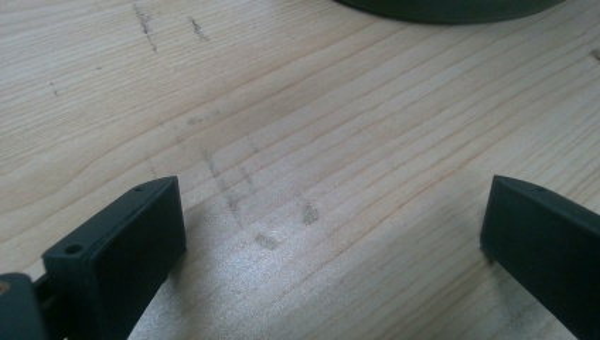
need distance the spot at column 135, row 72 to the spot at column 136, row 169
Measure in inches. 1.8 inches.
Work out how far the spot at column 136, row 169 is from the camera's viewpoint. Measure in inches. 4.2 inches.
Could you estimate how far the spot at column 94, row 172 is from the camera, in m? 0.107 meters.
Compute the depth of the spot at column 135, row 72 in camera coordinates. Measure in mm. 127 millimeters.
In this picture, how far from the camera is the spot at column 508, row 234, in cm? 7.0 centimeters.
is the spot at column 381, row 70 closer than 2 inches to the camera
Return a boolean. False
